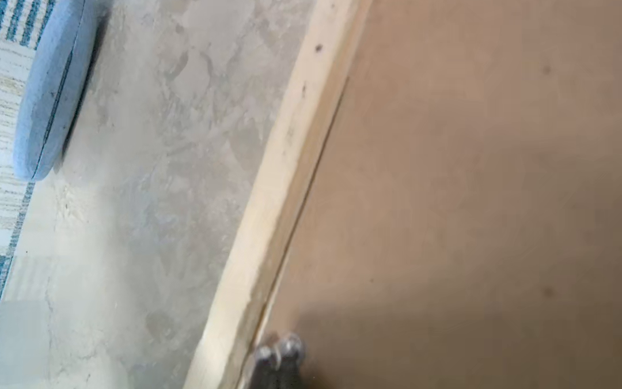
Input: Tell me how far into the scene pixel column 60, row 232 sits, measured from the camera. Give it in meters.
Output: 0.298
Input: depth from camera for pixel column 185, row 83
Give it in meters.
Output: 0.189
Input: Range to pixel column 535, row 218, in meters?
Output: 0.072
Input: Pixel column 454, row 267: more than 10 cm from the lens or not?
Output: no
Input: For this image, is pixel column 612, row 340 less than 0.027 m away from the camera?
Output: no
